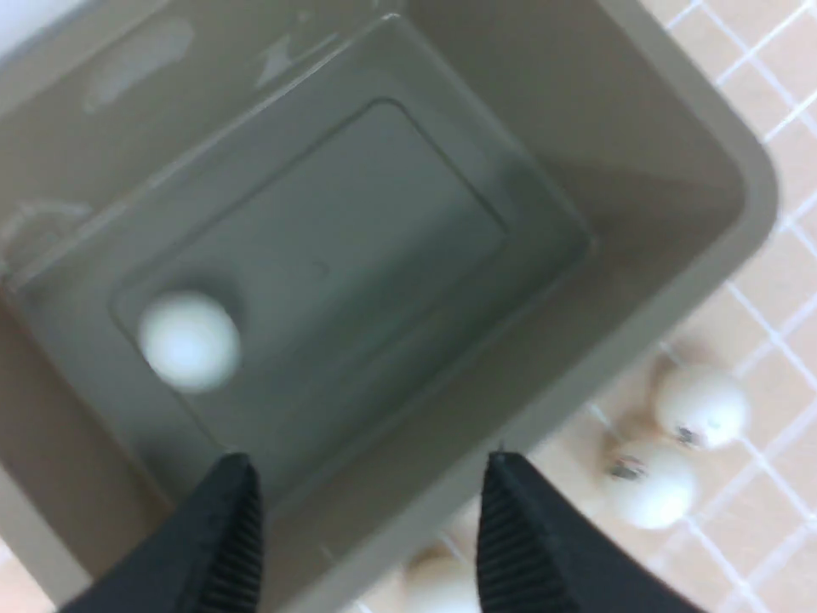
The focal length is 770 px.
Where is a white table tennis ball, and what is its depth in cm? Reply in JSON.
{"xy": [188, 335], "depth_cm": 32.1}
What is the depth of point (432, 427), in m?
0.32
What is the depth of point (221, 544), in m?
0.09
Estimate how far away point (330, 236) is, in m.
0.36
